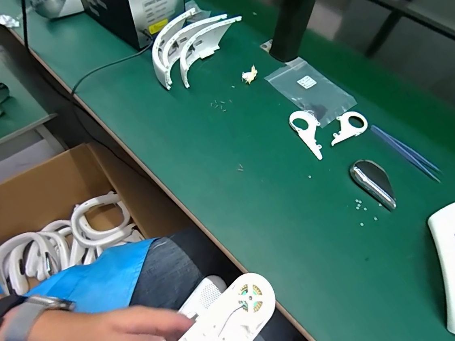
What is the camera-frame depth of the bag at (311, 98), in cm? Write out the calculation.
Opposite edges: (282, 66), (340, 115)
Real span across the line of sight ≈ 14.1 cm
Span in pixels = sqrt((340 - 282)^2 + (115 - 66)^2) = 76 px
Focal length ≈ 250 px
Distance = focal length * real span / span in pixels = 250 * 14.1 / 76 = 46.4 cm
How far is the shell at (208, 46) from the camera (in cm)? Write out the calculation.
Opposite edges: (240, 15), (185, 86)
Real span across the line of sight ≈ 17.0 cm
Span in pixels = sqrt((240 - 185)^2 + (86 - 15)^2) = 90 px
Distance = focal length * real span / span in pixels = 250 * 17.0 / 90 = 47.2 cm
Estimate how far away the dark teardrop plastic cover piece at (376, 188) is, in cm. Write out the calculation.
Opposite edges: (350, 167), (396, 205)
Real span across the line of sight ≈ 8.9 cm
Span in pixels = sqrt((396 - 350)^2 + (205 - 167)^2) = 60 px
Distance = focal length * real span / span in pixels = 250 * 8.9 / 60 = 37.1 cm
